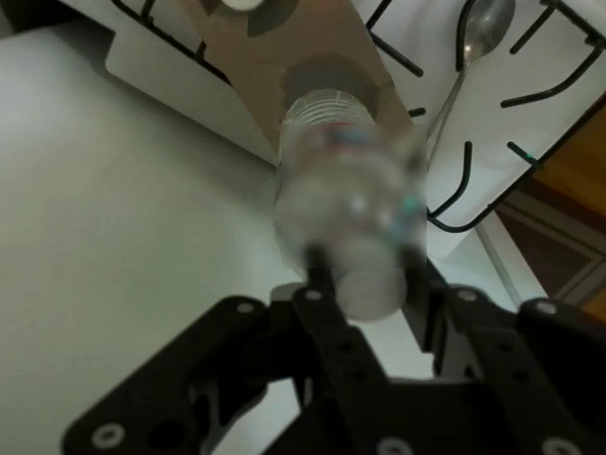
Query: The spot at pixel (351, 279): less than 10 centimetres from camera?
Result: No.
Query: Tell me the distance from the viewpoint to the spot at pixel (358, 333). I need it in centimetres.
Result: 10.3
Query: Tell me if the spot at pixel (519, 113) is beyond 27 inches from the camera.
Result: No.
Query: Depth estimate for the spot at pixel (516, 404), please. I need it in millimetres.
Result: 81
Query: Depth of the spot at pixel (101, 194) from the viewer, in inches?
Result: 13.7
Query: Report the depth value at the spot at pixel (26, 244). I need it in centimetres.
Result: 28.1
